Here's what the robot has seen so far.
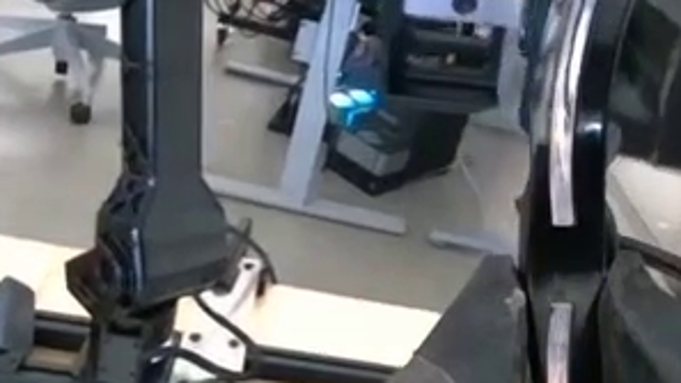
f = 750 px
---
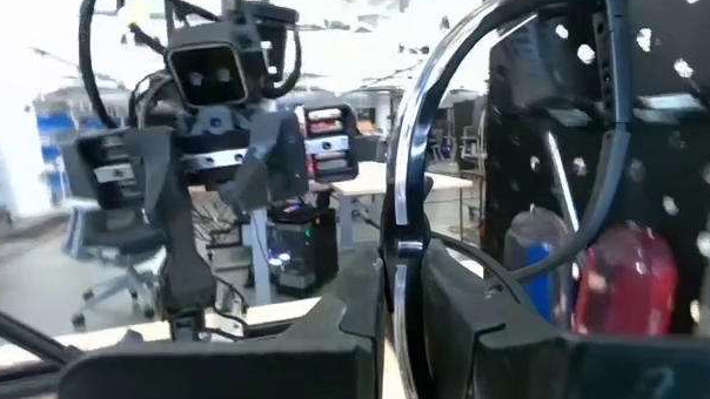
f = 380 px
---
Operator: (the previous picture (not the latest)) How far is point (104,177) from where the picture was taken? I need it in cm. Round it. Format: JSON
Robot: {"result_cm": 229}
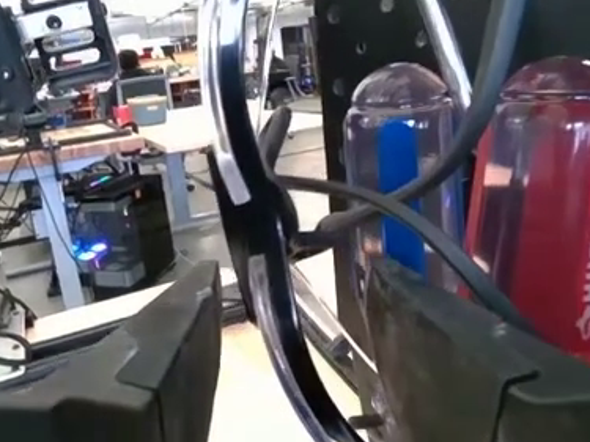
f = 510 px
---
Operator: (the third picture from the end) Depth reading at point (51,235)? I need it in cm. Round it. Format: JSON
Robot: {"result_cm": 201}
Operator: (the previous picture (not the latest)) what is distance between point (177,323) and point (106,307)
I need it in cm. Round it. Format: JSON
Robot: {"result_cm": 242}
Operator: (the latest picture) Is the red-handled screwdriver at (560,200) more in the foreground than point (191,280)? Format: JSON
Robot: {"result": false}
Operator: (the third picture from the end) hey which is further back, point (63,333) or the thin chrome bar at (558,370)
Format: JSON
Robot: {"result": "point (63,333)"}
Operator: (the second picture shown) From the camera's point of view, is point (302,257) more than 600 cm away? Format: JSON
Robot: {"result": false}
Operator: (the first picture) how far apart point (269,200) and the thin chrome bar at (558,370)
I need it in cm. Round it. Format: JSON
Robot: {"result_cm": 230}
